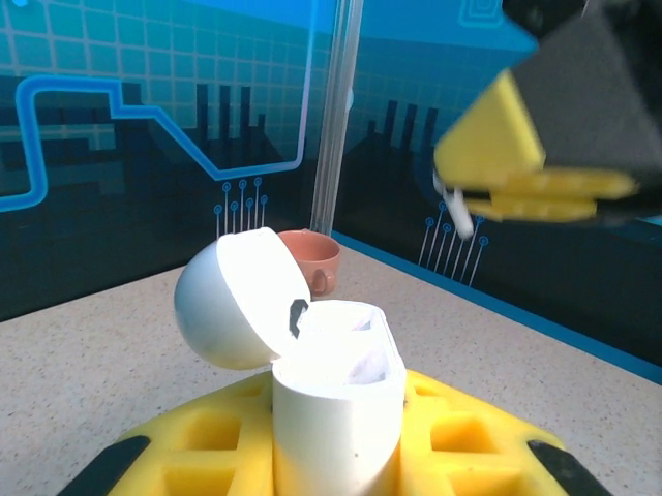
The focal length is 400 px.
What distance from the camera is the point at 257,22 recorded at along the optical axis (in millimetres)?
651

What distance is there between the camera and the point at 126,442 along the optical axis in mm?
61

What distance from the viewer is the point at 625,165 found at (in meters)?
0.119

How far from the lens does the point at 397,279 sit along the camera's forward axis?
748mm

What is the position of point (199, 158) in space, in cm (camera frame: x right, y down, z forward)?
(-21.5, -14.5, 65.6)

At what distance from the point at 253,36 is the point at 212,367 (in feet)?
1.711

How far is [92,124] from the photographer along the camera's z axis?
51.5cm

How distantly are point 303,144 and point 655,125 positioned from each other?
0.755 metres

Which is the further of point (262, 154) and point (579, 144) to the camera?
point (262, 154)

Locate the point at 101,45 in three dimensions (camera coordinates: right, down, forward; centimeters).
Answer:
(-28.4, -25.0, 49.3)

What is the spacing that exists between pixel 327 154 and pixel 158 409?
61.8 cm

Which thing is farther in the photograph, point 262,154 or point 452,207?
point 262,154

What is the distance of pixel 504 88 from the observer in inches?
5.27

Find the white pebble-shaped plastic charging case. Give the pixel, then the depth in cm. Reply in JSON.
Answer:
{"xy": [336, 403], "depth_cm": 5.5}

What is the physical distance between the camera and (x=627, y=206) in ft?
0.515

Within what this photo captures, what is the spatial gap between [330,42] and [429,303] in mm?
540

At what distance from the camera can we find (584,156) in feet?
0.402

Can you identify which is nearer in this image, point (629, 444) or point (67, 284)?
point (629, 444)
